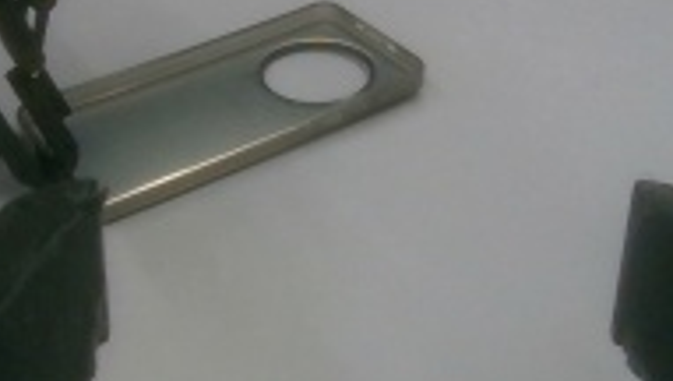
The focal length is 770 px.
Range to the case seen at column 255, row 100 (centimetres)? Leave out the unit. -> 34.0
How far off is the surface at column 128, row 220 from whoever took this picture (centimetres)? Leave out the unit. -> 27.8
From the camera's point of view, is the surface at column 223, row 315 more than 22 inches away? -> no
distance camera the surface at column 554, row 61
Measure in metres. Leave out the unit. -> 0.380
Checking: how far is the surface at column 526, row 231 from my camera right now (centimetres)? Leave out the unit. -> 28.6
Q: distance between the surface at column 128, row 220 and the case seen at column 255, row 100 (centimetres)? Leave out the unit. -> 9.0
